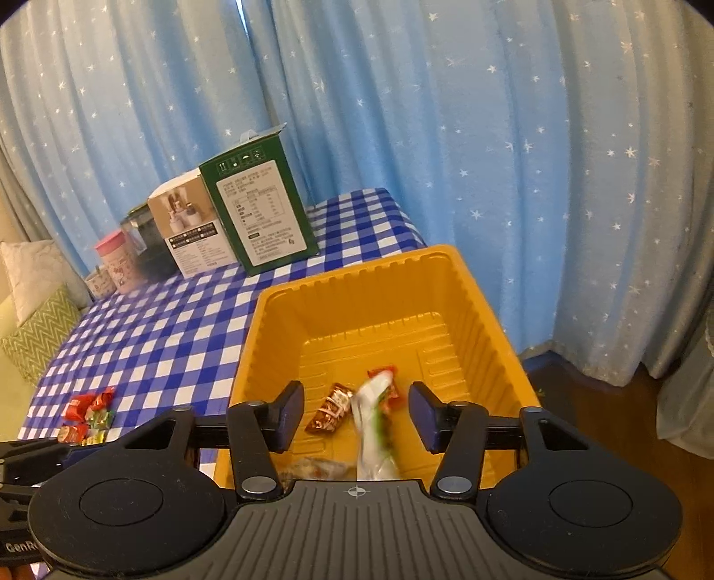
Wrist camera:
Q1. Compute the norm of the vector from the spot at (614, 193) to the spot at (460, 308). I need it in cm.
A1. approx 65.2 cm

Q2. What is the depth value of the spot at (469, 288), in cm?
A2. The depth is 27.3 cm.

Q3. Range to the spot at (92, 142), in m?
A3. Roughly 0.738 m.

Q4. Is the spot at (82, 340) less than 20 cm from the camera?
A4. no

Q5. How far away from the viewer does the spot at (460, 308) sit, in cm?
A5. Approximately 28.9 cm.

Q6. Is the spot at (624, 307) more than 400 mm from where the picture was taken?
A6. yes

